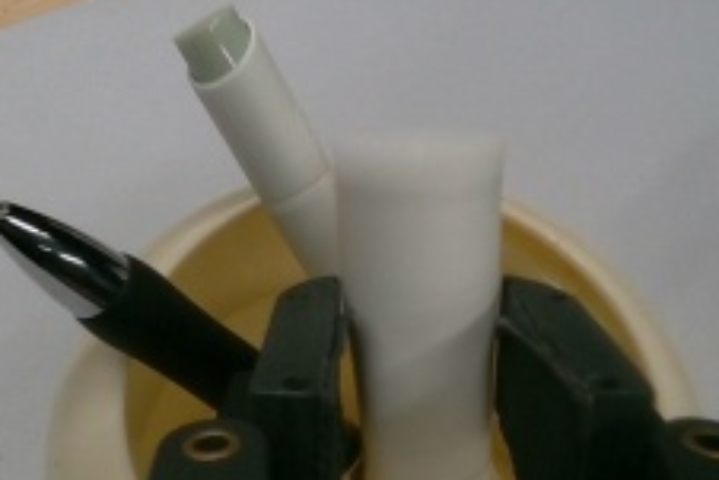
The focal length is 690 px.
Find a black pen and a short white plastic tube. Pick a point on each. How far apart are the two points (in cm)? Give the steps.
Black pen: pixel (119, 297), depth ≈ 8.5 cm
Short white plastic tube: pixel (418, 179), depth ≈ 7.9 cm
Difference across the image ≈ 3.9 cm
Depth difference = 8.5 - 7.9 = 0.6 cm
Straight-line distance = √(difference across the image² + depth difference²) = √(3.9² + 0.6²) = 3.9 cm
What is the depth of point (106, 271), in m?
0.084
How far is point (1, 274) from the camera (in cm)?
22.3
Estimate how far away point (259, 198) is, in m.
0.114
